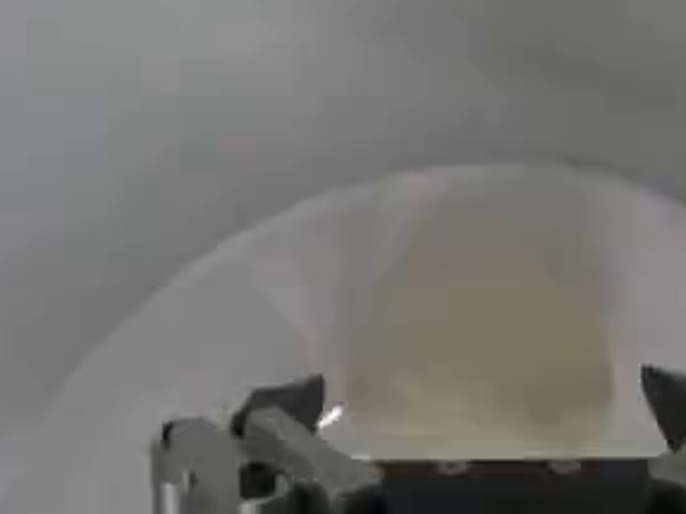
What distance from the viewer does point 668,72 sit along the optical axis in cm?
25.6

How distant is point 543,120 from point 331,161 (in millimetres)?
72

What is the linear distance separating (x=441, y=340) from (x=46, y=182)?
0.407ft

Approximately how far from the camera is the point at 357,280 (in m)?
0.233

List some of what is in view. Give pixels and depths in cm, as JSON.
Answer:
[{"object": "baozi", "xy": [472, 307], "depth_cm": 23.8}, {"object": "plate", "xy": [221, 338], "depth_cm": 22.9}]

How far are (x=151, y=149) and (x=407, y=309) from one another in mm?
89

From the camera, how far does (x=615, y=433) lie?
250 millimetres

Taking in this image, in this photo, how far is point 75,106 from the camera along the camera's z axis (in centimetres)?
23.6

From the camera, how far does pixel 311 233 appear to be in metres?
0.227

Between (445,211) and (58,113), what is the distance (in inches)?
4.56

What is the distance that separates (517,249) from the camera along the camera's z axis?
0.774ft

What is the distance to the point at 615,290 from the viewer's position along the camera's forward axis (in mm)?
241

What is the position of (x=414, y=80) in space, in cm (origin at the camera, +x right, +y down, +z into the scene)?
(2.3, -5.7, 24.6)

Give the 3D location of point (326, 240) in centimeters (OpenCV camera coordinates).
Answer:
(-0.4, -0.5, 22.8)

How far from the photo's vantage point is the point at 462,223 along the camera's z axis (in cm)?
23.2
